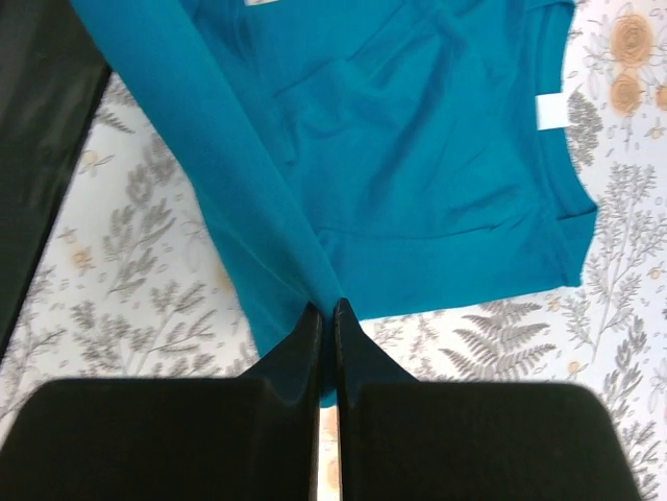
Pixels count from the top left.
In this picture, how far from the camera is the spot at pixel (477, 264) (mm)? approximately 307 mm
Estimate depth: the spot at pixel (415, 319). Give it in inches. approximately 12.0 in
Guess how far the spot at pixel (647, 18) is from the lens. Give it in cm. approximately 32.2 cm
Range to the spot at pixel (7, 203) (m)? approximately 0.246 m
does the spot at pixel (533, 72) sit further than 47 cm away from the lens no
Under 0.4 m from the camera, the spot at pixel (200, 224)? yes
